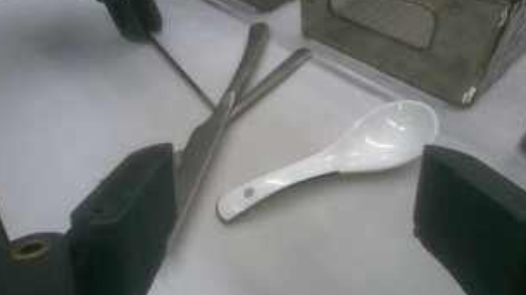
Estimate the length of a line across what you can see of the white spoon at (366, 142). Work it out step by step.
True span: about 12.1 cm
Endpoints: (238, 186), (437, 119)
Span in the image = sqrt((437 - 238)^2 + (186 - 119)^2) = 210 px
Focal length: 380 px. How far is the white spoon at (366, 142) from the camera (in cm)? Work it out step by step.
Depth = focal length * true span / span in the image = 380 * 12.1 / 210 = 21.9 cm
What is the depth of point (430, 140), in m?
0.213
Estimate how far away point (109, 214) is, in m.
0.067
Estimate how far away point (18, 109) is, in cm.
29.0
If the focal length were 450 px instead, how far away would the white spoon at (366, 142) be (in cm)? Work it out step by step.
Depth = focal length * true span / span in the image = 450 * 12.1 / 210 = 25.9 cm
